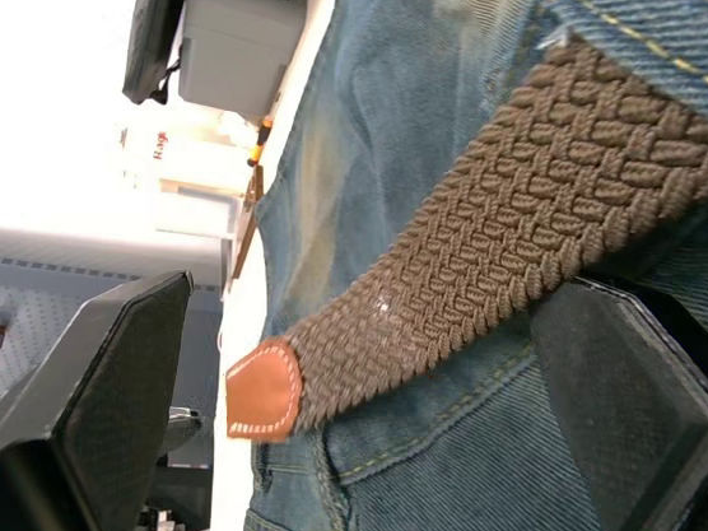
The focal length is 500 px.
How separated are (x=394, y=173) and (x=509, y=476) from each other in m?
0.10

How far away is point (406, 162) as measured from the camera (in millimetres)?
158

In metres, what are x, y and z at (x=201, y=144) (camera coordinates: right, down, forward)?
(-0.225, -0.179, 0.732)

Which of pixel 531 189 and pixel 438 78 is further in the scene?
pixel 438 78

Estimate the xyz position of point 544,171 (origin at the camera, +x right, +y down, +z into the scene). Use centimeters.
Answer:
(3.4, -1.7, 8.9)

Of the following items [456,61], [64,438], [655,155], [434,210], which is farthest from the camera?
[456,61]

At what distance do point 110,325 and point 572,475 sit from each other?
0.268 feet

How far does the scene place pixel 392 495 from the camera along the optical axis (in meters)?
0.13

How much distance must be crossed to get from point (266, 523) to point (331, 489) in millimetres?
99

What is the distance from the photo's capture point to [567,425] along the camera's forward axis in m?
0.08

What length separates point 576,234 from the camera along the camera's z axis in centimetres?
8.0

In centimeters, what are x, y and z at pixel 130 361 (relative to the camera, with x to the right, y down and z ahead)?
(-3.2, 1.3, 6.9)

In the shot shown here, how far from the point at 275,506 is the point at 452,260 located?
17.5 centimetres

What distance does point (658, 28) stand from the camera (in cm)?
7.1

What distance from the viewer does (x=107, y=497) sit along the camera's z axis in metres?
0.06

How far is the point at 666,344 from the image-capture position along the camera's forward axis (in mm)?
64

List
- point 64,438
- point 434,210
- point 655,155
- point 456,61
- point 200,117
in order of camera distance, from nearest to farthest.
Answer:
point 64,438 → point 655,155 → point 434,210 → point 456,61 → point 200,117

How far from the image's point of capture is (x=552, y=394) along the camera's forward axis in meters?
0.09

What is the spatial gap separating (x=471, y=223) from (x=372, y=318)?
42mm

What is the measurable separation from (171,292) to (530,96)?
71mm

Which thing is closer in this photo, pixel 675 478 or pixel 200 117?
pixel 675 478

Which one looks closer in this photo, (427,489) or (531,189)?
(531,189)

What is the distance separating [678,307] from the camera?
6.9cm
